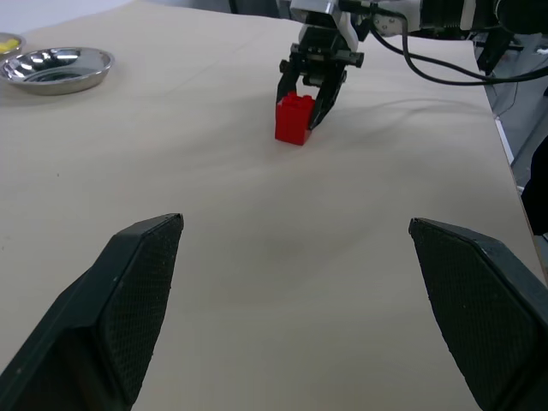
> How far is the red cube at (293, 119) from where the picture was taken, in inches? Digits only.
13.2
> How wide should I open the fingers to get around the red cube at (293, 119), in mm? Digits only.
35
